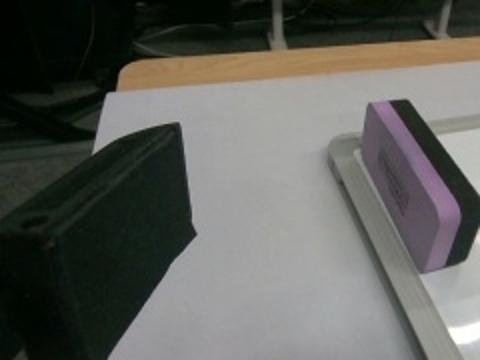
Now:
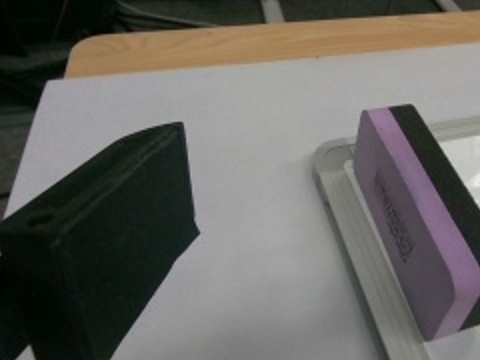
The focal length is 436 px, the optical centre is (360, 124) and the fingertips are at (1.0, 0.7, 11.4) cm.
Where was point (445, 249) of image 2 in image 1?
[432, 192]
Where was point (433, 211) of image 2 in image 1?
[423, 169]
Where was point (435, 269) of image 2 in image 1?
[425, 209]
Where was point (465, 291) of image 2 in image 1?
[447, 221]
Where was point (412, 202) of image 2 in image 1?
[408, 164]
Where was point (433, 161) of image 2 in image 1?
[423, 136]
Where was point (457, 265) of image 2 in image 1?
[441, 201]
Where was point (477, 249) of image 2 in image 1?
[456, 192]
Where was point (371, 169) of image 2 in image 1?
[375, 148]
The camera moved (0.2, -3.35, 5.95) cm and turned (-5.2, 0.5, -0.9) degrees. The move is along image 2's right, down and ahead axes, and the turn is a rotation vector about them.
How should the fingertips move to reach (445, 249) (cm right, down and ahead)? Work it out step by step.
Same point in image 1: (432, 192)
Lens distortion: small
With the camera's turn undone = (432, 192) rotated by (5.2, -0.5, 0.9) degrees = (427, 153)
Parallax in y = 153 - 249 = -96 px
Pixels from centre = 153 - 124 = 29 px
Depth = (focal length · move down - pixels from centre · move ahead) / parallax = (436 · (-3.35) - 29 · 5.95) / (-96) = (-1460.6 - 172.55) / (-96) = -1633.15 / (-96) = 17.0 cm
Right of the camera = (x - centre x) · depth / focal length = (445 - 360) · 17.0 / 436 = 3.3 cm
Down from the camera = (y - centre y) · depth / focal length = (249 - 124) · 17.0 / 436 = 4.9 cm
From the fingertips = (right, down, depth) - fingertips = (3.3, 4.9, 17.0) - (1.0, 0.7, 11.4) = (2.3, 4.2, 5.6) cm
Between the fingers? no
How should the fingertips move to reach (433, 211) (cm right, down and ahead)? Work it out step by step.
Same point in image 1: (423, 169)
Lens distortion: small
With the camera's turn undone = (423, 169) rotated by (5.2, -0.5, 0.9) degrees = (418, 130)
Parallax in y = 130 - 211 = -81 px
Pixels from centre = 130 - 124 = 6 px
Depth = (focal length · move down - pixels from centre · move ahead) / parallax = (436 · (-3.35) - 6 · 5.95) / (-81) = (-1460.6 - 35.7) / (-81) = -1496.3 / (-81) = 18.5 cm
Right of the camera = (x - centre x) · depth / focal length = (433 - 360) · 18.5 / 436 = 3.1 cm
Down from the camera = (y - centre y) · depth / focal length = (211 - 124) · 18.5 / 436 = 3.7 cm
From the fingertips = (right, down, depth) - fingertips = (3.1, 3.7, 18.5) - (1.0, 0.7, 11.4) = (2.1, 3.0, 7.1) cm
Between the fingers? no
